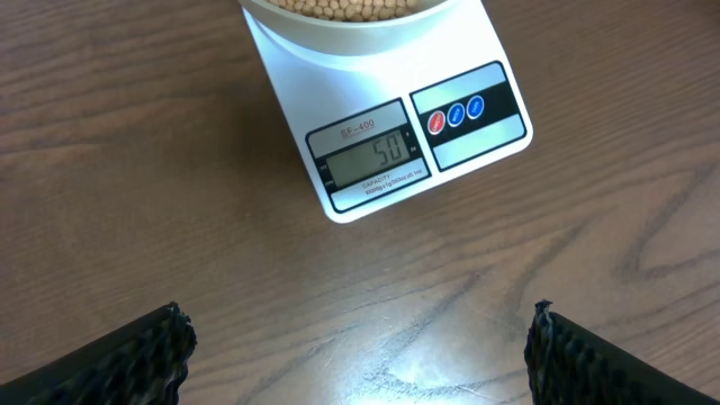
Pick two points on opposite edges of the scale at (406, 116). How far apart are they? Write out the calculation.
Actual size: about 15.0 cm
Opposite edges: (287, 121), (496, 36)
Size in the image = sqrt((496 - 287)^2 + (121 - 36)^2) = 226 px
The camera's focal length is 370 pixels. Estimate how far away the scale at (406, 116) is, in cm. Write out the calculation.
Distance from the camera = focal length * actual size / size in the image = 370 * 15.0 / 226 = 24.6 cm
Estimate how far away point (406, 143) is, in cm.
23.6
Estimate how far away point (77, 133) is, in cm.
24.2
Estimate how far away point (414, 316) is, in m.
0.243
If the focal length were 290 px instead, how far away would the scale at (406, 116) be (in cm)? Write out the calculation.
Distance from the camera = focal length * actual size / size in the image = 290 * 15.0 / 226 = 19.2 cm
